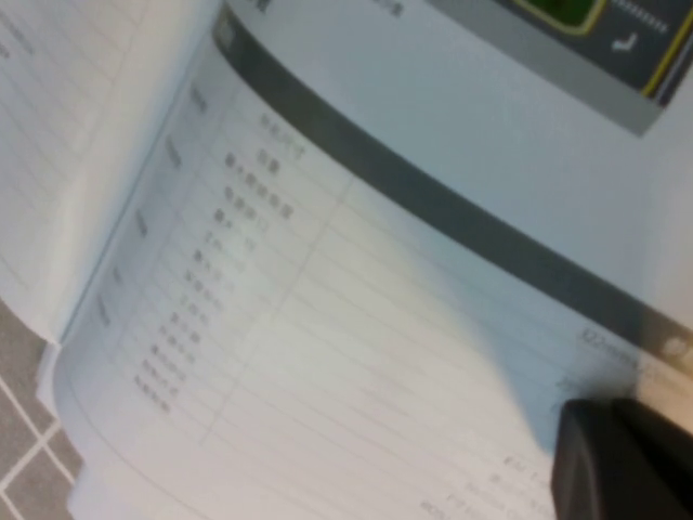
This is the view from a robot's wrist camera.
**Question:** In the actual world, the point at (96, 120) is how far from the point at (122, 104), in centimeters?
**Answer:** 1.0 cm.

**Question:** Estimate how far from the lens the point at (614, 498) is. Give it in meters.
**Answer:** 0.083 m.

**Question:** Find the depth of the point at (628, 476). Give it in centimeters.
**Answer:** 8.8 cm.

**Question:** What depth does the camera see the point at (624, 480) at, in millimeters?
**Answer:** 87 mm.

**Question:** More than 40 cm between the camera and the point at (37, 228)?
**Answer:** No.

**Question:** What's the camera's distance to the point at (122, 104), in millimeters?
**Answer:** 167 mm.

